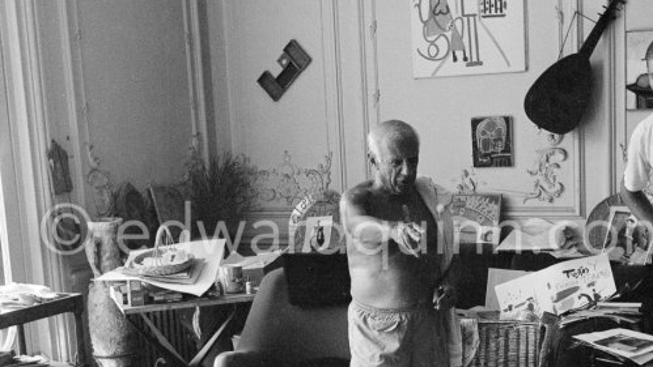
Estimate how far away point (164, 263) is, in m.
4.453
